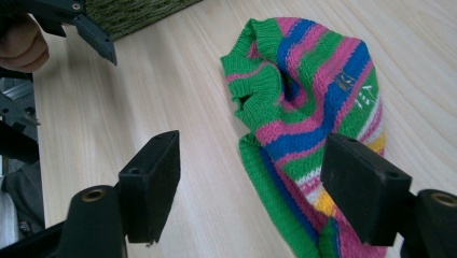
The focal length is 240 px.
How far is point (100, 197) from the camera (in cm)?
6.3
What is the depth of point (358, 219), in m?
0.076
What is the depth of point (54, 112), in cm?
27.4
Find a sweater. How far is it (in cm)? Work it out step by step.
Location: (313, 117)
Endpoints: (241, 153), (382, 125)
Size in pixels = √((382 - 241)² + (153 - 125)²) = 144 px
Physical size ≈ 11.0 cm
Depth = focal length · physical size / size in pixels = 240 · 11.0 / 144 = 18.3 cm
